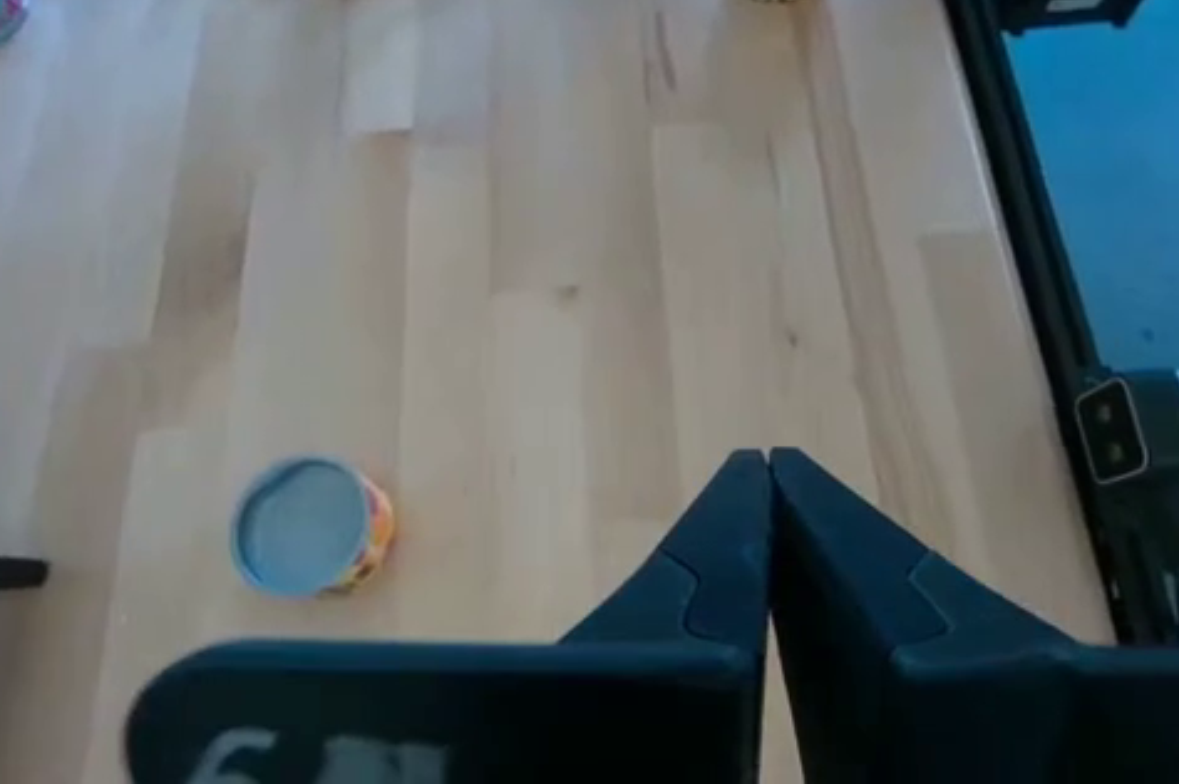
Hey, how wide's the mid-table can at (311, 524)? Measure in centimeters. My estimate is 7.1 cm.
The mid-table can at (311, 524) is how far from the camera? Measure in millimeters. 368 mm or so.
